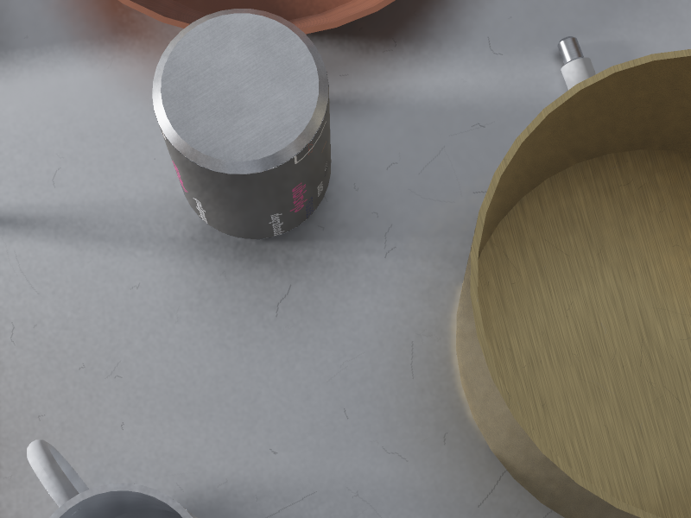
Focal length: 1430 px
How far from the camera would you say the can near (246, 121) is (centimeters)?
59.2
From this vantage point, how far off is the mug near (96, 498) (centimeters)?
58.2
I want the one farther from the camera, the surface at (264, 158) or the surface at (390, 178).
surface at (390, 178)
